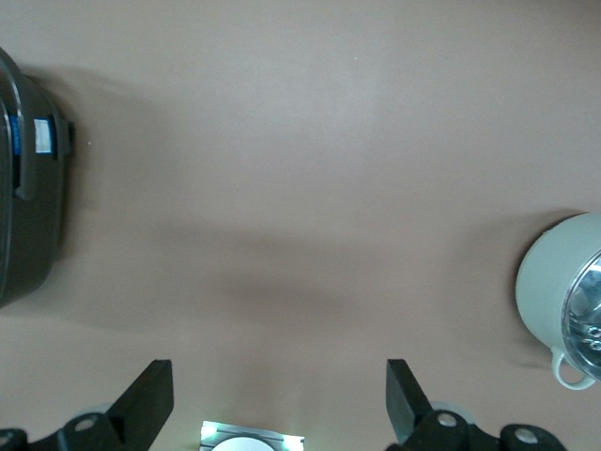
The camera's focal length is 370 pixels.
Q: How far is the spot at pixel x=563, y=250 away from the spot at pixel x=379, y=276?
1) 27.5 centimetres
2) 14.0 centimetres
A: 1
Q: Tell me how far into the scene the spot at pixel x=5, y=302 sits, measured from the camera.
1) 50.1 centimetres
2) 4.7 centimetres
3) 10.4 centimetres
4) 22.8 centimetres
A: 1
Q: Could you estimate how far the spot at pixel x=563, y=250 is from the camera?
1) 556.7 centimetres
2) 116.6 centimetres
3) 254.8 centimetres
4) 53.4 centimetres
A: 4
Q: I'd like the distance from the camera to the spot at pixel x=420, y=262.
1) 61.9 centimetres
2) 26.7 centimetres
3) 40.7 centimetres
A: 1
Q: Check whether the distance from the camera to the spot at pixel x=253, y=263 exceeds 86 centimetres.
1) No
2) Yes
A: 1
